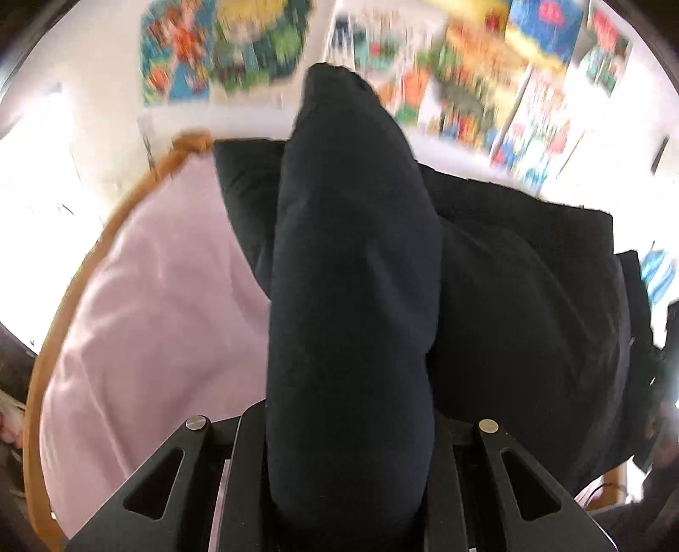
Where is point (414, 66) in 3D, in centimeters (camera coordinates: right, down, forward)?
(17.3, -50.0, 42.1)

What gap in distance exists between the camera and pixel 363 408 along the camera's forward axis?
53 millimetres

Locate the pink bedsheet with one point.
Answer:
[149,319]

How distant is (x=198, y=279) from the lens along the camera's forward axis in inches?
10.74

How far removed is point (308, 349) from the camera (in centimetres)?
6.0

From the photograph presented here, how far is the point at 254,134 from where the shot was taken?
1.882 feet

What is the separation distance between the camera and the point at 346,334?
0.203 feet

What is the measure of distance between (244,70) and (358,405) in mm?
684

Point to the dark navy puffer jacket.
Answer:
(352, 276)

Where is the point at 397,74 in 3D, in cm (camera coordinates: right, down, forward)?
(13.4, -48.3, 44.1)

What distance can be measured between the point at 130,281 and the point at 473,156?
2.738ft

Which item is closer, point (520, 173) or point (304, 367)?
point (304, 367)

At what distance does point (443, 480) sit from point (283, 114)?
27.48 inches

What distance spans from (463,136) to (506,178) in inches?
8.73

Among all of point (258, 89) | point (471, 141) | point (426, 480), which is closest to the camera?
point (426, 480)

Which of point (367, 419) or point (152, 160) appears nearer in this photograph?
point (367, 419)

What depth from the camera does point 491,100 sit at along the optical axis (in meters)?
0.456

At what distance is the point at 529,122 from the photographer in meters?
0.476

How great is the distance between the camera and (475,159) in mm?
614
